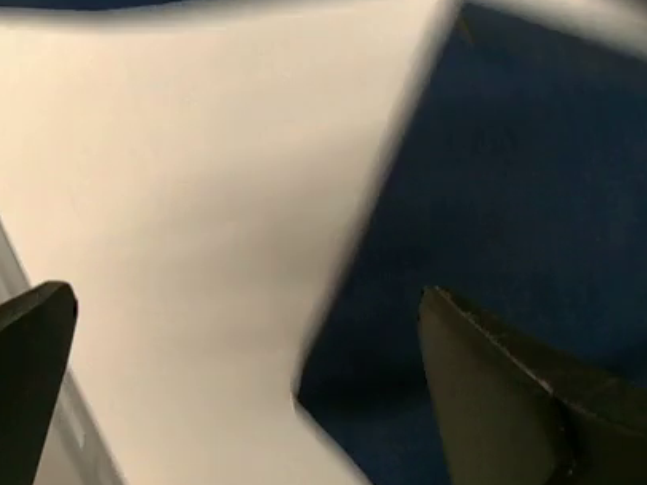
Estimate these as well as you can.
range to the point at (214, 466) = 0.362 m
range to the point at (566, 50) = 0.257 m
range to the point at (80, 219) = 0.309 m
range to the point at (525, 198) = 0.281 m
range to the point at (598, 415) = 0.076 m
